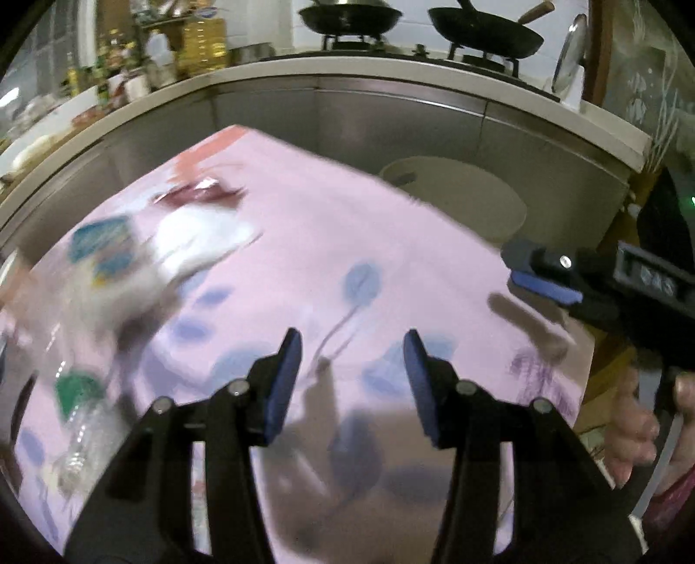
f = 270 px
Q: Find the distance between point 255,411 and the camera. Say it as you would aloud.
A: Seven centimetres
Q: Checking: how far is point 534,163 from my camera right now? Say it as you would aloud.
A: Forty-one centimetres
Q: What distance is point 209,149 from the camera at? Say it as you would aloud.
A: Thirty-five centimetres
